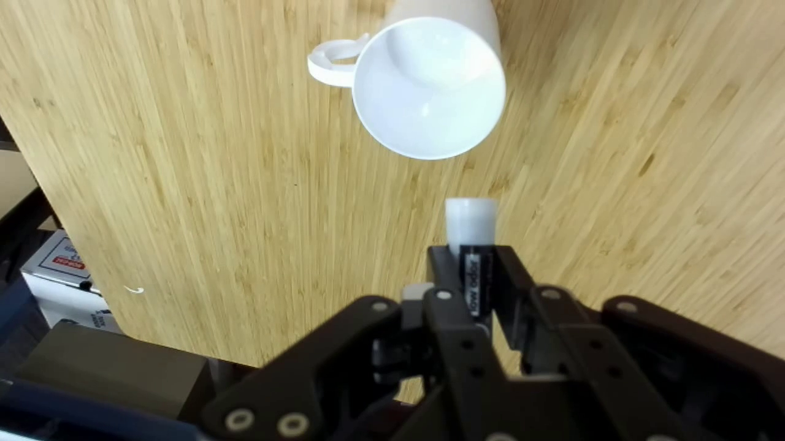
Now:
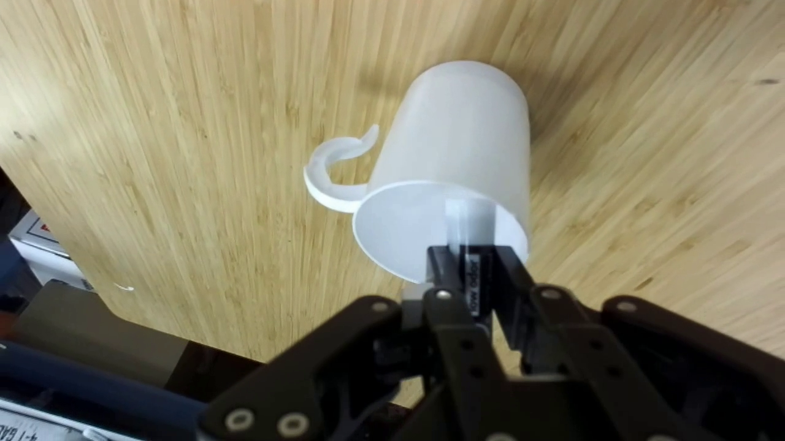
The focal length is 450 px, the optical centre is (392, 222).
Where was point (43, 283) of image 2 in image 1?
[51, 325]
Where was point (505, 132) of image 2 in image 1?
out of view
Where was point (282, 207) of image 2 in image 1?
[286, 140]
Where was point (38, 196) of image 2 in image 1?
[52, 179]
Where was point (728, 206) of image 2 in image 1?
[709, 46]
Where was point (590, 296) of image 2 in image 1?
[597, 196]
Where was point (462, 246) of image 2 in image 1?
moved
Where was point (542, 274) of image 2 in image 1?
[546, 175]
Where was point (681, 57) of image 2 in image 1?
out of view
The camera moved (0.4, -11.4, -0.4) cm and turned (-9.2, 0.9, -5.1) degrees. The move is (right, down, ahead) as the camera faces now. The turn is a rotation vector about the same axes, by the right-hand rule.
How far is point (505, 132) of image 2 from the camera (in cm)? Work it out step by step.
In image 1: out of view, so can't triangulate
Depth by eye ~ 17.8 cm
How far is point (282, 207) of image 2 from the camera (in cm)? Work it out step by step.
In image 1: (286, 140)
Lens distortion: small
Corrected for the turn = (286, 140) rotated by (9.2, -0.9, 5.1) degrees = (285, 52)
Disparity in y = 52 - 207 = -155 px
Pixels from centre = 52 - 222 = -170 px
Depth = (focal length * move down - pixels from centre * move ahead) / disparity = (450 * (-11.4) - (-170) * (-0.4)) / (-155) = (-5130 - 68) / (-155) = -5198 / (-155) = 33.5 cm
